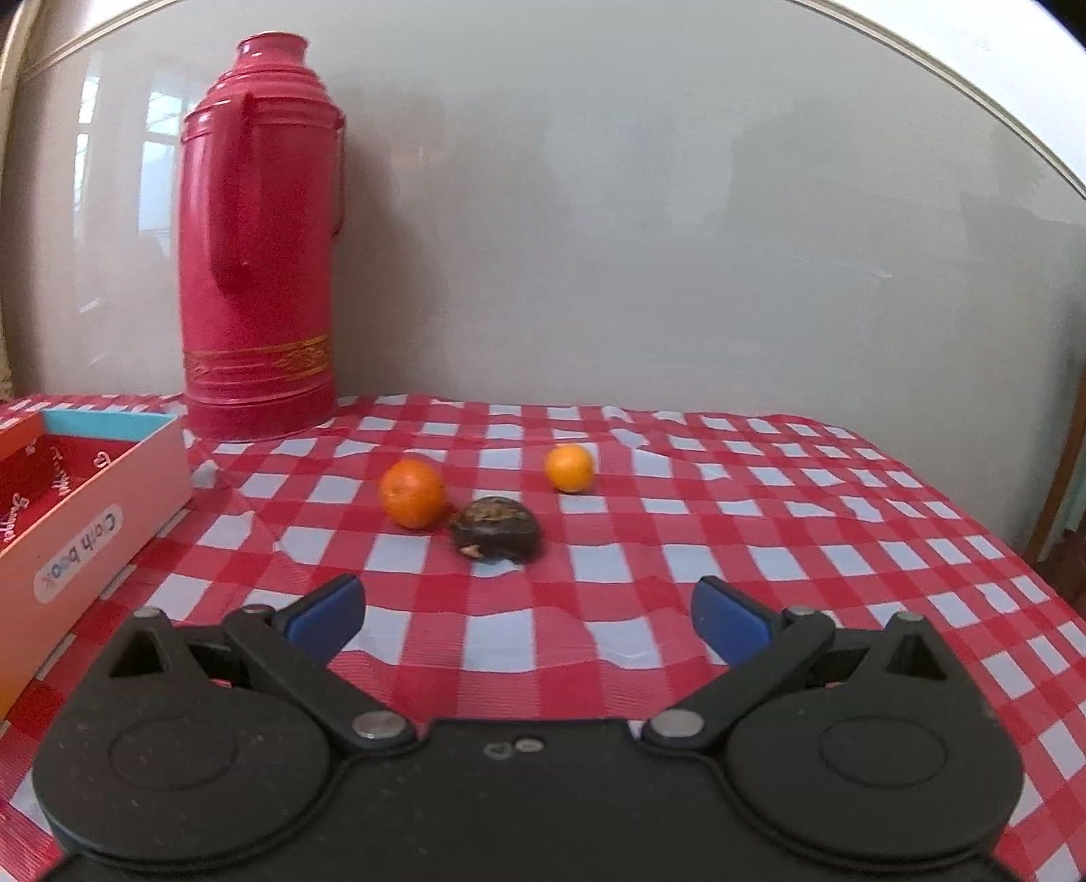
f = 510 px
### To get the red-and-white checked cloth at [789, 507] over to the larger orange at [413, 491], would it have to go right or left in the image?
Left

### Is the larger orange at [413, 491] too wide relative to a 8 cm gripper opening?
No

